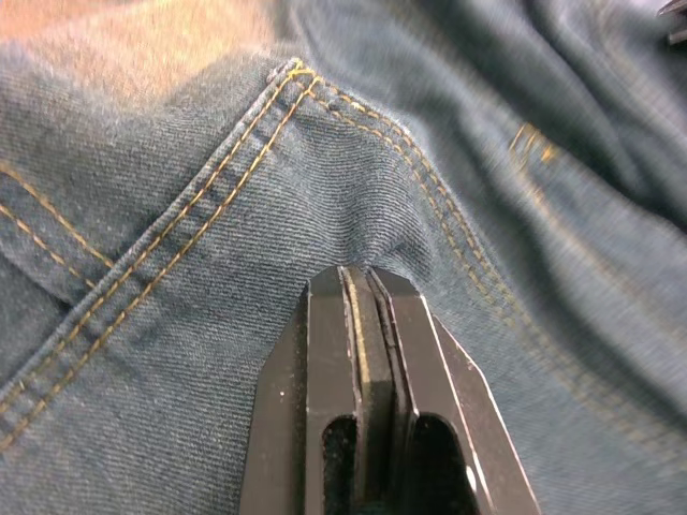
- Depth-wise, the spot at (22, 447) or the spot at (575, 258): which comes first?
= spot at (22, 447)
- Depth to the spot at (202, 87), please. Give it in cm. Round it. Number only.
= 10
- Say the depth of the spot at (201, 81). Give it in cm. Round it. Number only.
= 10
- Check whether the distance from the camera to the spot at (637, 470) exceeds 15 cm.
= no
- What's the distance to the spot at (563, 347) from the camera position (cm)? Round it. Number only.
= 11
- Range to the spot at (513, 298) (cm)? Round it. Number only.
= 11
